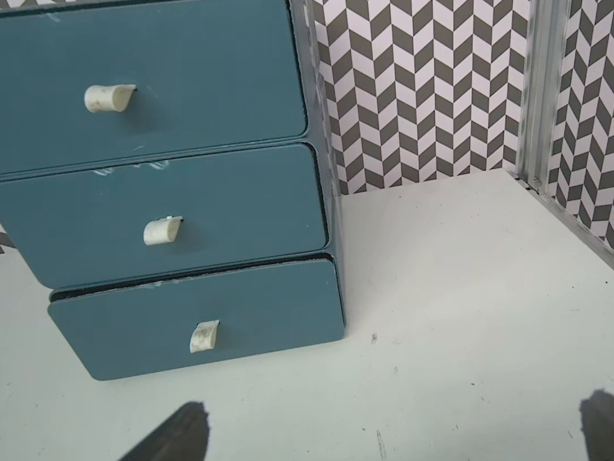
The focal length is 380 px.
Input: What is the separation between the fingertips and the bottom drawer seen at <202, 327>? Tell me briefly.
Output: I estimate 20.0cm.
